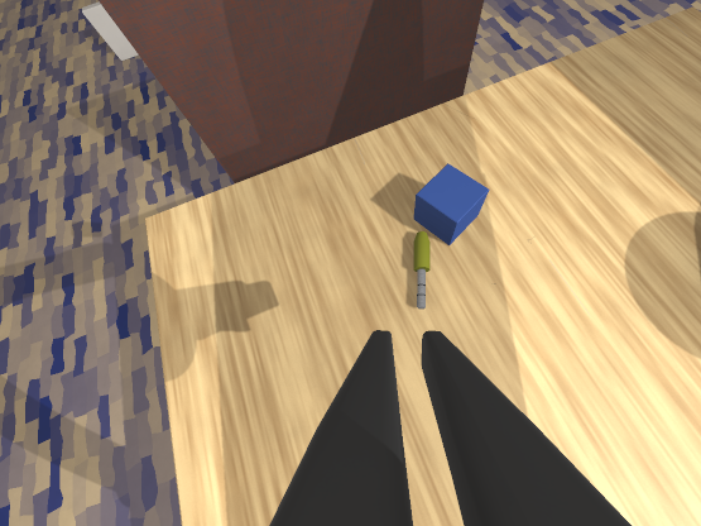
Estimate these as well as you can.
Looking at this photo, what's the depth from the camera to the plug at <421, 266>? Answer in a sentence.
The camera is separated from the plug at <421, 266> by 23.8 cm.
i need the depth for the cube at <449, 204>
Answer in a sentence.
From where the picture was taken, the cube at <449, 204> is about 22.7 cm away.
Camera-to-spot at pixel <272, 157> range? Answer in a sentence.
The range from the camera to the spot at pixel <272, 157> is 76.2 cm.
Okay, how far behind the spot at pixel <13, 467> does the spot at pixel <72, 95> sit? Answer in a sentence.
With the spot at pixel <13, 467> set to zero depth, the spot at pixel <72, 95> sits at 65.0 cm.
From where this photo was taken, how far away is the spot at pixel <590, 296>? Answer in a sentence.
The camera is separated from the spot at pixel <590, 296> by 22.5 cm.
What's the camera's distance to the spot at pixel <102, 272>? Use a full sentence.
The distance from the camera to the spot at pixel <102, 272> comes out to 117.9 cm.
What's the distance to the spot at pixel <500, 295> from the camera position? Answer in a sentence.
From where the picture was taken, the spot at pixel <500, 295> is about 23.4 cm away.
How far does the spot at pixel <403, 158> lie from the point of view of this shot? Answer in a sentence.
The scene depth at the spot at pixel <403, 158> is 29.3 cm.
